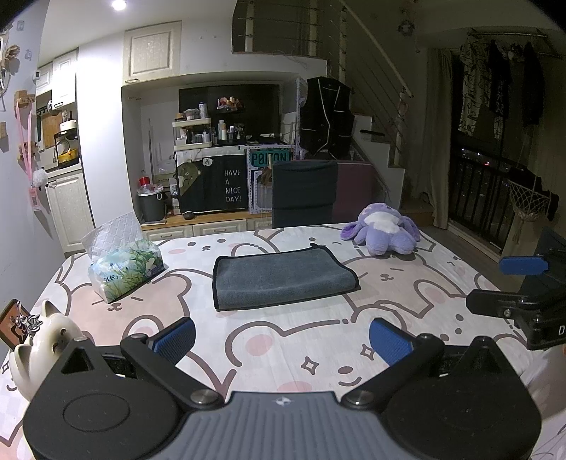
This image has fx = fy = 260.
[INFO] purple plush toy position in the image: (384, 230)
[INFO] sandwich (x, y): sandwich not found
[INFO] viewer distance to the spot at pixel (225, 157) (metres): 2.11
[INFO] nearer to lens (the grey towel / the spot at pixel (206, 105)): grey towel
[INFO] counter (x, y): (304, 354)
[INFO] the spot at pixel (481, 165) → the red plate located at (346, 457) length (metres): not in view
